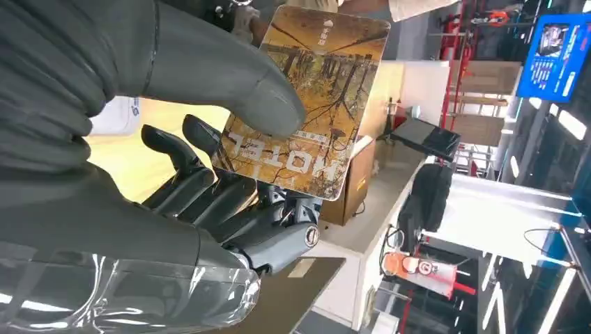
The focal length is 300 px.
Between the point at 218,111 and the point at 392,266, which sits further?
the point at 392,266

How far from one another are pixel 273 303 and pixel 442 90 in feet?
5.081

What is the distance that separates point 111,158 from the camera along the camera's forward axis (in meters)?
0.370

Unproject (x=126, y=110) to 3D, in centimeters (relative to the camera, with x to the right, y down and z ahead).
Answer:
(-19.6, -6.7, 34.6)

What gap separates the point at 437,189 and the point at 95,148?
95.7 cm

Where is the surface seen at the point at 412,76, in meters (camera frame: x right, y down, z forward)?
(0.636, -0.507, 1.637)

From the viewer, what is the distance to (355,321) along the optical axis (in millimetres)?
687

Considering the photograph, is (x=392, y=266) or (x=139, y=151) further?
(x=392, y=266)

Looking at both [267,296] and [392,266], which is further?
[392,266]

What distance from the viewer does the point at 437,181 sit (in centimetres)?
100.1

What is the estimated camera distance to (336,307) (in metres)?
0.697

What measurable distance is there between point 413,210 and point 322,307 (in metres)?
0.411

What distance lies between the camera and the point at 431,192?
1.004 meters

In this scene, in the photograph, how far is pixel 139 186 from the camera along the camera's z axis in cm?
41.2

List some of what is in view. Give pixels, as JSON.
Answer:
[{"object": "card", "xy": [310, 104]}]

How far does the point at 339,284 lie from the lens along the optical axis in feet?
2.217

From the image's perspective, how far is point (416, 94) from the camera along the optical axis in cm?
164.9

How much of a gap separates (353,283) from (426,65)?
1.368 metres
